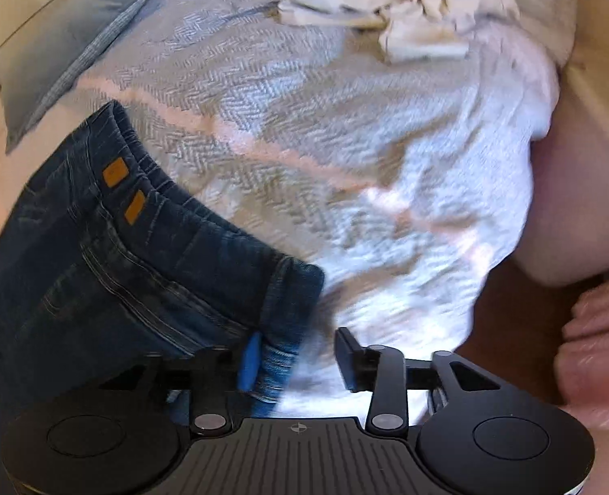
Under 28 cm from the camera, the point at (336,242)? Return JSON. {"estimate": true}
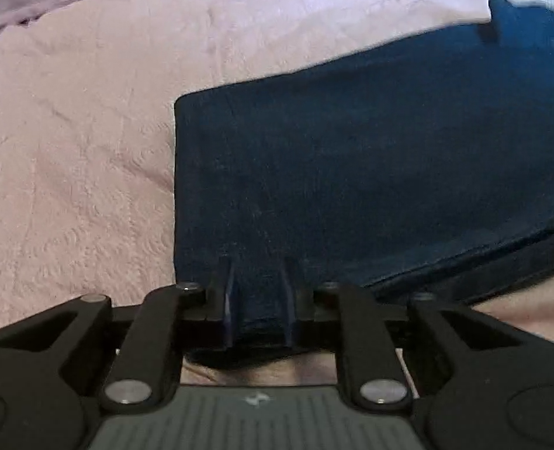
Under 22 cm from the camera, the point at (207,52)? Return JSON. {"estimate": false}
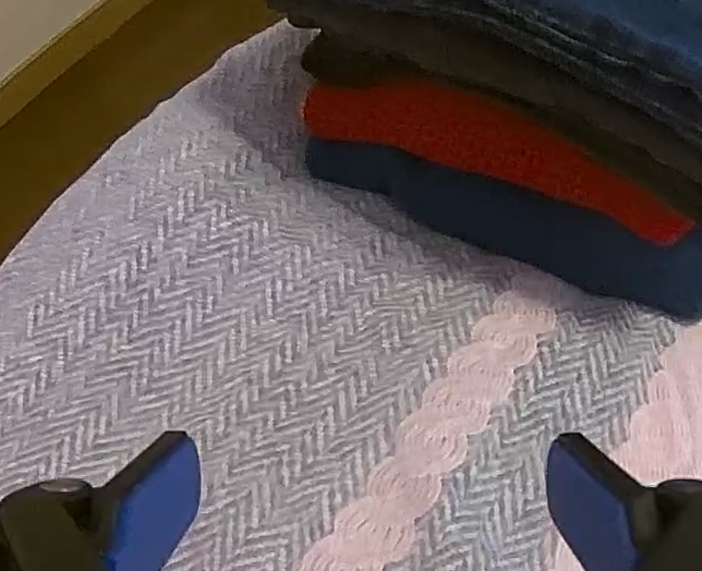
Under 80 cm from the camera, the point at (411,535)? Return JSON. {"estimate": true}
